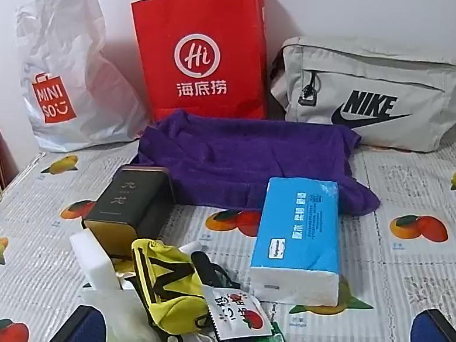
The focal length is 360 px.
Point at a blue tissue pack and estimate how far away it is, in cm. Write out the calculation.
Location: (295, 258)
Opposite edges: (256, 239), (337, 242)
Apparent span = √((337 - 256)² + (242 - 239)²) = 81 px
Real span ≈ 8.4 cm
Depth = focal length × real span / apparent span = 360 × 8.4 / 81 = 37.3 cm
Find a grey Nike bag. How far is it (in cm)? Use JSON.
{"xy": [399, 97], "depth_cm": 57.8}
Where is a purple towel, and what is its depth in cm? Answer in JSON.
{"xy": [220, 161], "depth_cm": 59.9}
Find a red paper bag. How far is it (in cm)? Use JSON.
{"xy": [200, 42], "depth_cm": 59.2}
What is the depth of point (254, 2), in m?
0.549
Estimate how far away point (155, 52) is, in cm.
60.8
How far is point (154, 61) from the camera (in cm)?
61.9
